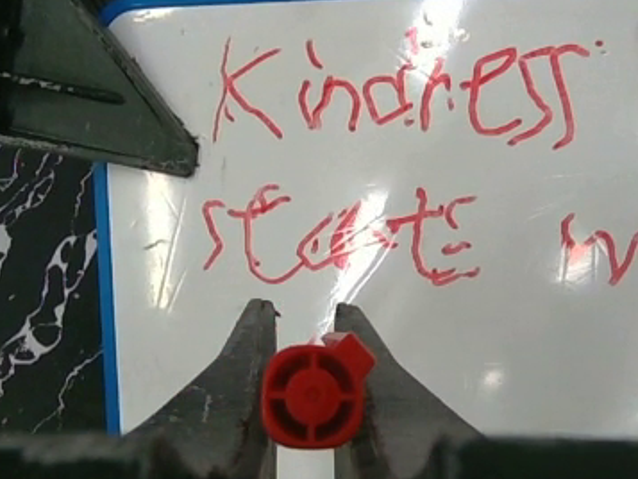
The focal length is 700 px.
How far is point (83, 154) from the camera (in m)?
0.257
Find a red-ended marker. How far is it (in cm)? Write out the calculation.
Position in the image: (315, 383)
Endpoints: (265, 381), (362, 397)
Size in pixels = sqrt((362 - 265)^2 + (397 - 381)^2) = 98 px
Physical size: about 1.3 cm
Depth = focal length * physical size / size in pixels = 700 * 1.3 / 98 = 9.3 cm
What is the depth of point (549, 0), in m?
0.234
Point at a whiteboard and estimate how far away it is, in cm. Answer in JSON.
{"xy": [592, 190], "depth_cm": 23.8}
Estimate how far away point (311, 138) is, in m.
0.257
